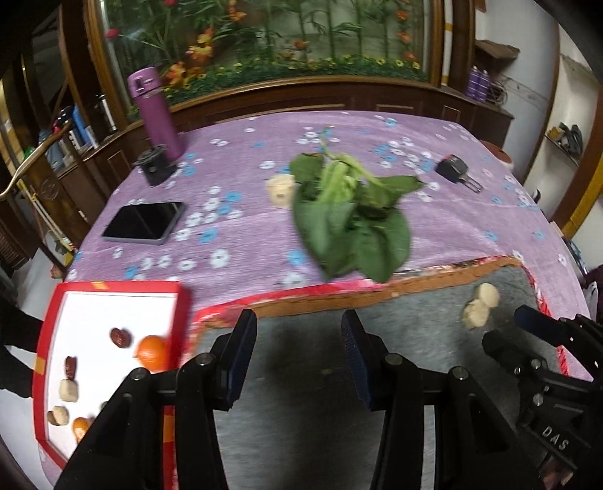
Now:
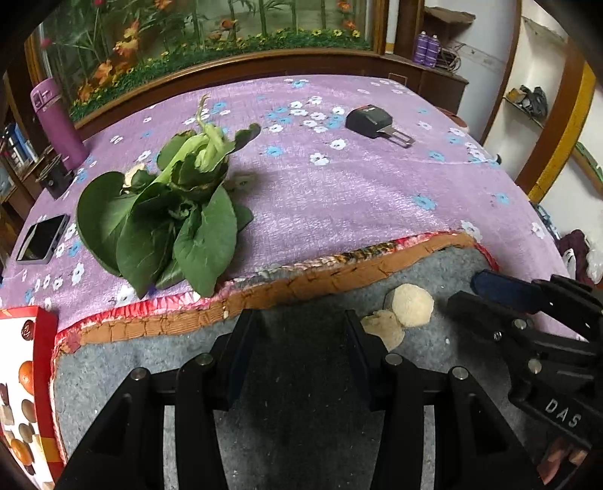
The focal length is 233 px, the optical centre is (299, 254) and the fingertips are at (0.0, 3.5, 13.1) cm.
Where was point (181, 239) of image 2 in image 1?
[359, 242]
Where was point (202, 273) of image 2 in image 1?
[378, 267]
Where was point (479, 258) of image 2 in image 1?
[523, 274]
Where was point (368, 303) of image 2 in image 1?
[468, 293]
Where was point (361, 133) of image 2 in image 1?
[446, 178]
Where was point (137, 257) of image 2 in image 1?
[340, 250]
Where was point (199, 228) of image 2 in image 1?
[373, 236]
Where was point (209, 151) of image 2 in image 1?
[365, 181]
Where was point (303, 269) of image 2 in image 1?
[435, 270]
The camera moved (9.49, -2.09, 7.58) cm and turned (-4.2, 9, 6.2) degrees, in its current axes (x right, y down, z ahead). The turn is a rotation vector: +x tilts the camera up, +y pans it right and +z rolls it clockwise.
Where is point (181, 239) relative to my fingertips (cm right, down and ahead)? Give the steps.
Same point in image 1: (359, 242)
Lens distortion: too large to triangulate
Estimated depth ≈ 13.1 cm
Right of the camera ≈ -7.3 cm
Down from the camera ≈ -0.9 cm
From the fingertips = (right, down, depth) − fingertips = (-7.3, -0.9, 13.1) − (0.0, 3.5, 13.1) = (-7.3, -4.4, 0.0) cm
Between the fingers? no
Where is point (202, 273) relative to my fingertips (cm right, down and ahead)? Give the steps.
Same point in image 1: (378, 267)
Lens distortion: too large to triangulate
Estimated depth ≈ 12.5 cm
Right of the camera ≈ -5.5 cm
Down from the camera ≈ 1.1 cm
From the fingertips = (right, down, depth) − fingertips = (-5.5, 1.1, 12.5) − (0.0, 3.5, 13.1) = (-5.5, -2.4, -0.6) cm
Between the fingers? no
